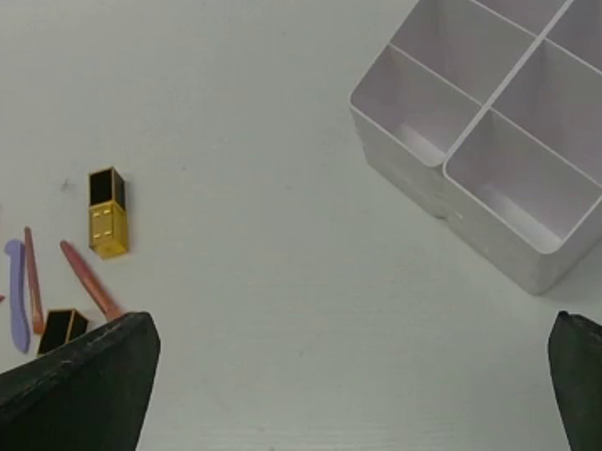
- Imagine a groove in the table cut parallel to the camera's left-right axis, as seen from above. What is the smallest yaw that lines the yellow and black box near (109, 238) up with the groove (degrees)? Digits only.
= 80
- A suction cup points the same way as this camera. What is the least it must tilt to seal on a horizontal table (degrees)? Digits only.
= 33
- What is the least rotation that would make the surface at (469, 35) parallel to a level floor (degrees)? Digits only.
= 90
